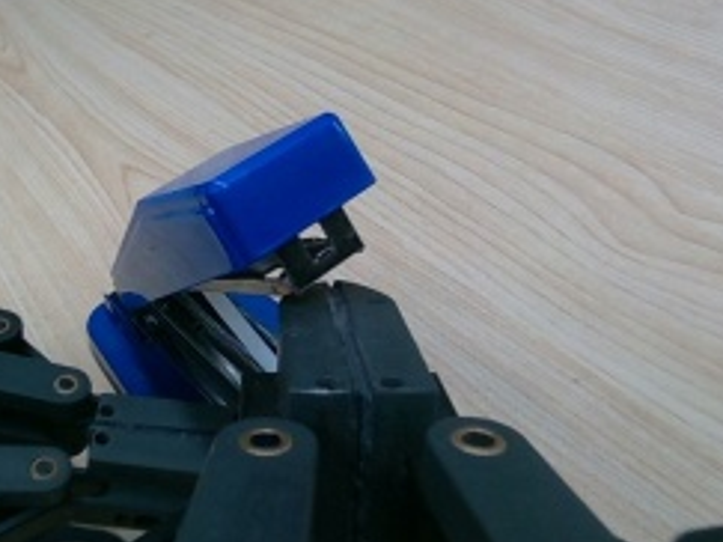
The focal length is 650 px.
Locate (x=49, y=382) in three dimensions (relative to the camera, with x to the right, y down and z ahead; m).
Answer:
(-0.063, 0.023, 0.123)

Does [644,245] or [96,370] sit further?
[644,245]

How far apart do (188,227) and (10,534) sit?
0.209 ft

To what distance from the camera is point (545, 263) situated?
0.21m

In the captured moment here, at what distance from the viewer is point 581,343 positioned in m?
0.19

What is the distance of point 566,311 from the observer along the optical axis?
19.8 cm

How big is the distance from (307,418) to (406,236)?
0.502 feet

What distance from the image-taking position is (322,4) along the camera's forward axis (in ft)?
1.21

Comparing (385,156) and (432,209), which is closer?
(432,209)

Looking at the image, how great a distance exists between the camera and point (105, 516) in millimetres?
118

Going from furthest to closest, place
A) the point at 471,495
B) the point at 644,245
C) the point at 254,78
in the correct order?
the point at 254,78 > the point at 644,245 > the point at 471,495

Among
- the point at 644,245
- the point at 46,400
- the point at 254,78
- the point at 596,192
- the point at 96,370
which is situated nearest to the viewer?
the point at 46,400

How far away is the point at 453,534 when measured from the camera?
6.2cm

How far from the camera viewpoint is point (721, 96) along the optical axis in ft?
0.88

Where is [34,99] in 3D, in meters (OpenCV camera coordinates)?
(-0.174, -0.092, 0.327)

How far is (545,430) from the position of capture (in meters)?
0.17

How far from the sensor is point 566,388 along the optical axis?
0.588ft

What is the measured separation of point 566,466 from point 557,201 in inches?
4.00

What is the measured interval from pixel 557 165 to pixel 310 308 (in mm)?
168

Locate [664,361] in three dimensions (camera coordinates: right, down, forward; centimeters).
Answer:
(8.0, 2.4, 18.3)

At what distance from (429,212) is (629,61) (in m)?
0.13

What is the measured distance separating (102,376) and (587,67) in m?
0.23

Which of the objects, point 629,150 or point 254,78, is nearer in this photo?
point 629,150
